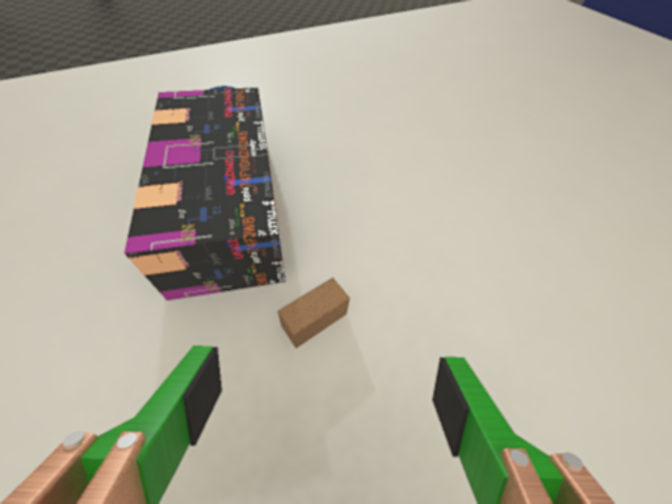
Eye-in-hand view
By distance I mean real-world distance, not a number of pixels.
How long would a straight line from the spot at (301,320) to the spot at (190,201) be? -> 13.0 cm.
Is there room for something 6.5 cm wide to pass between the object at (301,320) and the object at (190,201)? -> No.
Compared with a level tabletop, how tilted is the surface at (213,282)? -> 90 degrees.
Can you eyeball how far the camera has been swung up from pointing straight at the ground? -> 35 degrees.
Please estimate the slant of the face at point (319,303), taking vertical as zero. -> 90 degrees.
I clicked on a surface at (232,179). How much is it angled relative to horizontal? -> 0 degrees.
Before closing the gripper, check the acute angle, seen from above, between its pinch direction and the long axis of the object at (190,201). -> 76 degrees.
